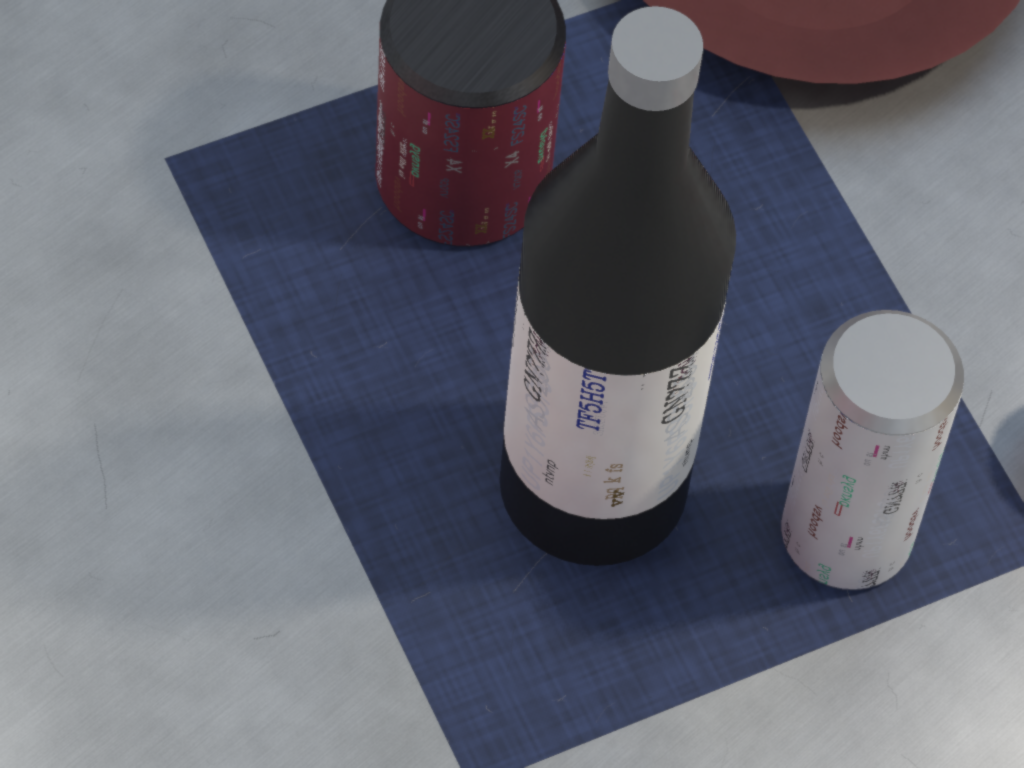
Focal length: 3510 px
**the camera and the can at column 871, row 448 more than 300 centimetres apart? Return JSON.**
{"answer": false}

**What depth would a depth sensor at the camera report for the point at column 509, row 259 in cm? Return JSON.**
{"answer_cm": 146}

**If I'm looking through this camera, how far away is the point at column 234, row 403 in cm? Return JSON.**
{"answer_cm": 142}

**Which is at a greater distance from the camera, the point at column 570, row 188 or the point at column 255, row 288? Return JSON.**
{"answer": "point at column 255, row 288"}

**Quick one: depth of the point at column 105, row 535 in cm? Return JSON.**
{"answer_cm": 139}

**does the bottle at column 618, row 313 exceed 98 centimetres in distance from the camera
Return JSON.**
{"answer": true}

**What depth would a depth sensor at the camera report for the point at column 557, row 513 in cm? Return JSON.**
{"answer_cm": 136}

**camera to the point at column 836, row 171 distance pls
(Unit: cm) Return JSON.**
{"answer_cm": 149}

